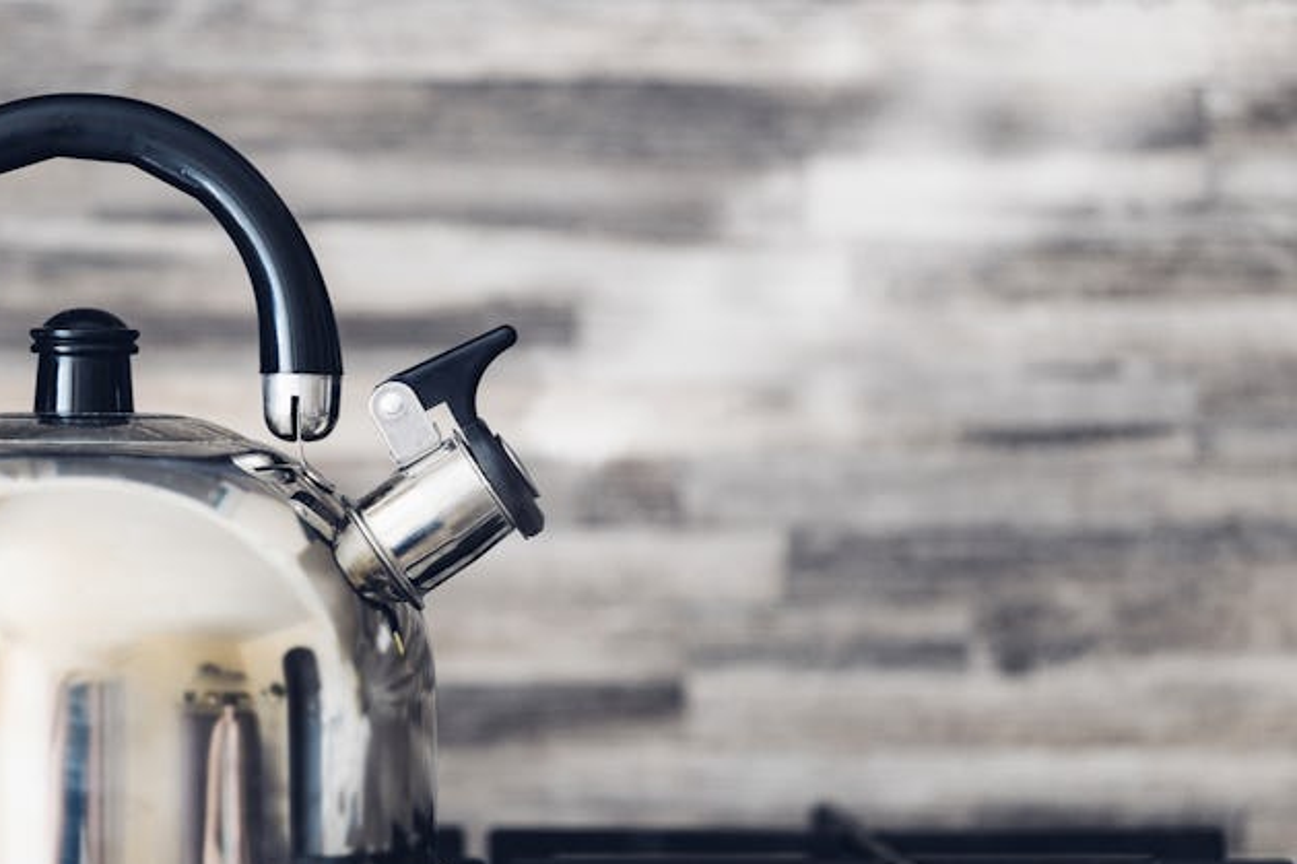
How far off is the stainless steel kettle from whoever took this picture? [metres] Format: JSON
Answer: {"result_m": 0.987}
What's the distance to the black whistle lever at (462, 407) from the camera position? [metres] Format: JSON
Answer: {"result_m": 1.038}
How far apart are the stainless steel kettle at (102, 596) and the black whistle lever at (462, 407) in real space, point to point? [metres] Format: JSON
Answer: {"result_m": 0.125}
